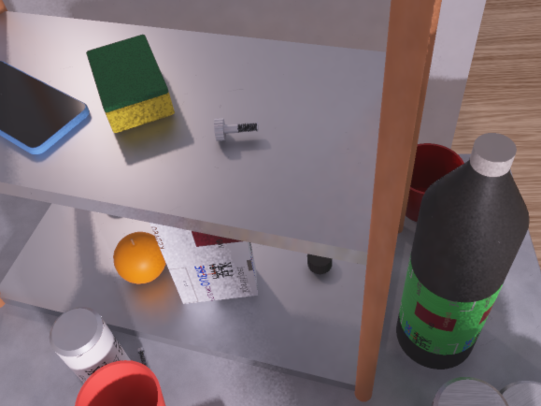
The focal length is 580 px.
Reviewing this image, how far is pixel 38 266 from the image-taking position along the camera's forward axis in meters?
0.75

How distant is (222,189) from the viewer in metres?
0.47

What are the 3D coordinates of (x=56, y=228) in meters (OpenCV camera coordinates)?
(-0.294, 0.035, 0.789)

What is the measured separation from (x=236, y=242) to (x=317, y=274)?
14.6 cm

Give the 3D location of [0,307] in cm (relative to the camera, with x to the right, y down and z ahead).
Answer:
(-34.8, 13.4, 73.8)

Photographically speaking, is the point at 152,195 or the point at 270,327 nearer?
the point at 152,195

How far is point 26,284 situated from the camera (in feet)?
2.42

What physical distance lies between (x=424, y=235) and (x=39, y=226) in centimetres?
54.2

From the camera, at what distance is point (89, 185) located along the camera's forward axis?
18.89 inches

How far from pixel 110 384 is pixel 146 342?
112mm

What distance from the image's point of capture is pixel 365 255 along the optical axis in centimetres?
42.1

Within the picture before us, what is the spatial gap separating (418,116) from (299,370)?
0.993 ft

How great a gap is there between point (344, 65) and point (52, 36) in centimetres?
31.4

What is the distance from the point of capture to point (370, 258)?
409 mm

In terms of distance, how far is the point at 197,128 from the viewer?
511 millimetres

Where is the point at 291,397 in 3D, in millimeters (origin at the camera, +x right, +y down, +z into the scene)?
(23, 215, 636)

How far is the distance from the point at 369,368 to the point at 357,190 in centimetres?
19.8

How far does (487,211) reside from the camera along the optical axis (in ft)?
1.46

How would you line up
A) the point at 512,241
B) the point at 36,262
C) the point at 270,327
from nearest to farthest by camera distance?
the point at 512,241 < the point at 270,327 < the point at 36,262

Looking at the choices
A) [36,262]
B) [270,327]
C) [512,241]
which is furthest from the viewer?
[36,262]

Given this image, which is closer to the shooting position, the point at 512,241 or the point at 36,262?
the point at 512,241

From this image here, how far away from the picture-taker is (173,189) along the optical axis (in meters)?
0.47

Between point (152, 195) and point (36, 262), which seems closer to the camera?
point (152, 195)
